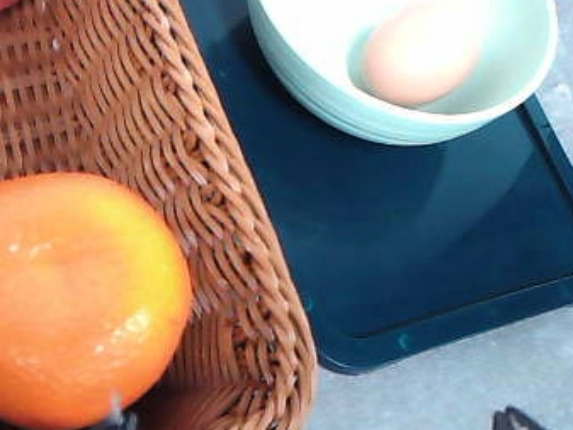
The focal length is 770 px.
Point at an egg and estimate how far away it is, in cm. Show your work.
Location: (422, 53)
Opposite edges: (363, 66), (479, 41)
Apparent size = sqrt((479 - 363)^2 + (66 - 41)^2) = 119 px
Physical size ≈ 5.4 cm
Distance = focal length * physical size / apparent size = 770 * 5.4 / 119 = 34.9 cm
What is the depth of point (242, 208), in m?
0.245
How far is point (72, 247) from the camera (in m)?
0.216
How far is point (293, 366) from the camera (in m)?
0.228
